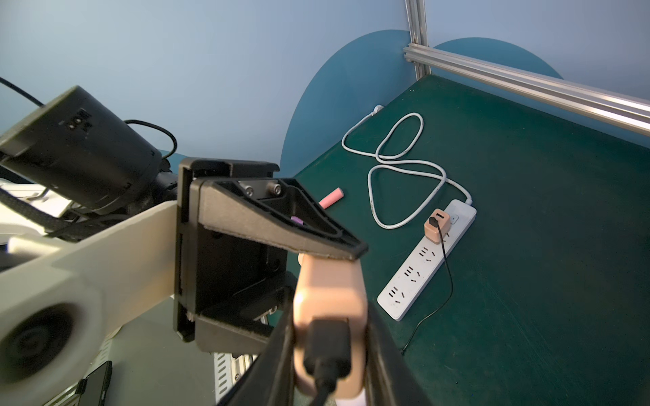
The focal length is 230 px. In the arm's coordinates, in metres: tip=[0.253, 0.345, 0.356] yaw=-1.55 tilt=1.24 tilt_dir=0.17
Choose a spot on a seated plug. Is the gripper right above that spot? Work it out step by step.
Seated plug: pixel (327, 346)
Spot straight below the gripper: (336, 322)
Gap right in the picture ≈ 0.007 m (measured parallel to the ground, though from here the point appears left of the landing spot)
Gap up in the picture ≈ -0.012 m
Picture right, in the arm's axes = (cos(yaw), sin(yaw)) = (cos(-1.55), sin(-1.55)) = (0.021, -1.000)
Picture up, in the arm's axes = (-sin(yaw), cos(yaw)) = (1.000, 0.021)
Move = gap right × picture right + gap up × picture up = 0.007 × (0.021, -1.000) + (-0.012) × (1.000, 0.021) = (-0.012, -0.007) m
New position = tip + move = (0.253, 0.345) + (-0.012, -0.007) = (0.241, 0.338) m
Distance to move = √((-0.012)² + (-0.007)²) = 0.014 m
Lined up (within 0.02 m)? 0.014 < 0.02, so yes
